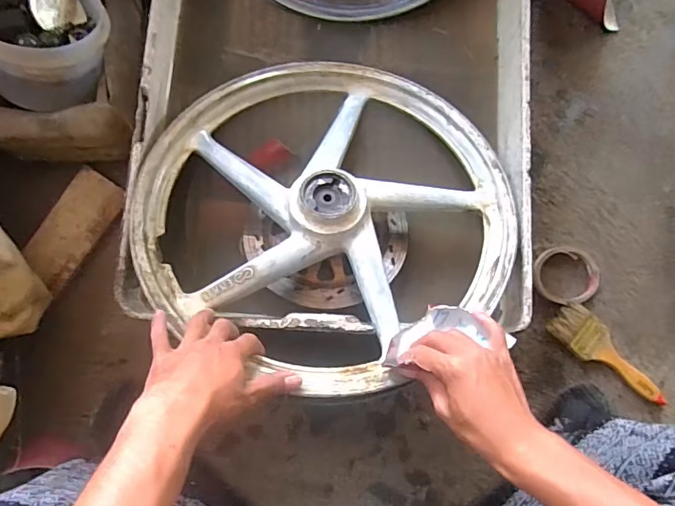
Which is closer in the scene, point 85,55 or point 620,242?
point 85,55

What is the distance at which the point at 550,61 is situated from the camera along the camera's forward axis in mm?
718

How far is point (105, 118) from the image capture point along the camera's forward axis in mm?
614

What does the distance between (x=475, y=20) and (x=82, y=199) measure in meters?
0.639

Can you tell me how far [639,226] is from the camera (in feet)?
2.263

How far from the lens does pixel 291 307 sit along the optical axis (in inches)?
22.83

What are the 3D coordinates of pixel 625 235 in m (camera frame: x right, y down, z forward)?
(0.419, -0.025, 0.688)

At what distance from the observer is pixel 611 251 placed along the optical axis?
2.235 feet

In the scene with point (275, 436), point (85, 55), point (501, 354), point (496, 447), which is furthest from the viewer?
point (275, 436)

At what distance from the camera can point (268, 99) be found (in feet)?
2.173

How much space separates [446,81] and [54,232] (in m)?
0.613

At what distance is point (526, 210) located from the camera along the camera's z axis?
0.565 metres

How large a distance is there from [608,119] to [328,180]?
0.466 metres

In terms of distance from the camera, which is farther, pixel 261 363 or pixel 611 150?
pixel 611 150

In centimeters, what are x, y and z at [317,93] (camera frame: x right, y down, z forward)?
(-2.8, -22.4, 67.0)

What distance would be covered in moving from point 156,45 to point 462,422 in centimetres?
56.4

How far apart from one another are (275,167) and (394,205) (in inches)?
6.27

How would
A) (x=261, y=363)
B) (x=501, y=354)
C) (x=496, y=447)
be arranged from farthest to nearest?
(x=261, y=363) > (x=501, y=354) > (x=496, y=447)

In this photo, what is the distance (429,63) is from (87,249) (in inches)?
23.03

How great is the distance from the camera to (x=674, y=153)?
708 millimetres

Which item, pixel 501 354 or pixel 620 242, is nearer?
pixel 501 354

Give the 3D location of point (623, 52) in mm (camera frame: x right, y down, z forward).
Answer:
(442, -309, 731)

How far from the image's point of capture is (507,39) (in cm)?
64.1
